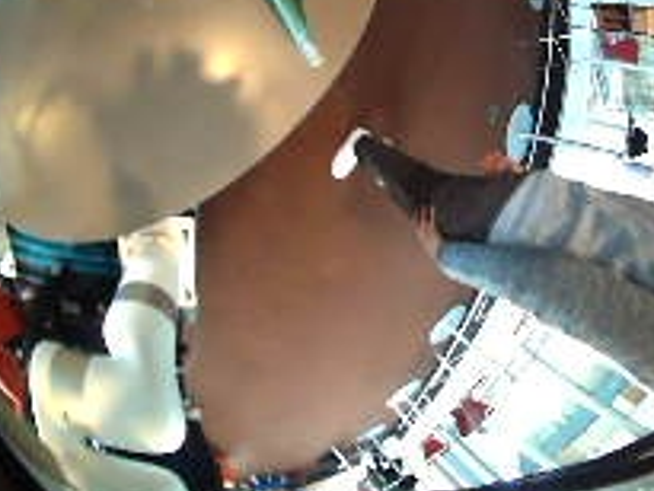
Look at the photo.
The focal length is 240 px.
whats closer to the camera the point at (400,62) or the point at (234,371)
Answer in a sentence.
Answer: Of the point at (400,62) and the point at (234,371), the lower depth value goes to the point at (400,62).
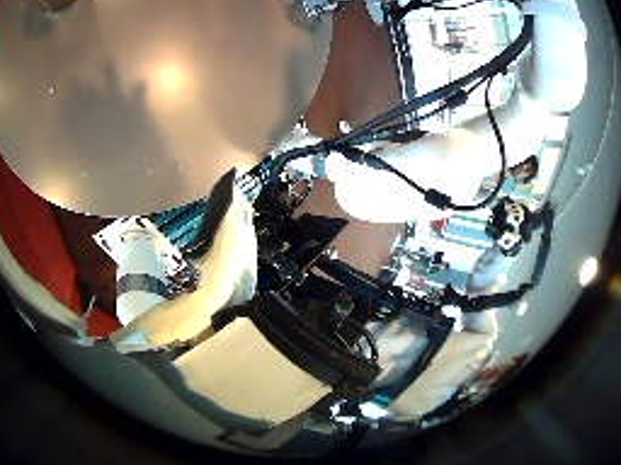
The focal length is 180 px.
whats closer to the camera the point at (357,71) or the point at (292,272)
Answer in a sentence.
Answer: Of the point at (357,71) and the point at (292,272), the lower depth value goes to the point at (292,272).
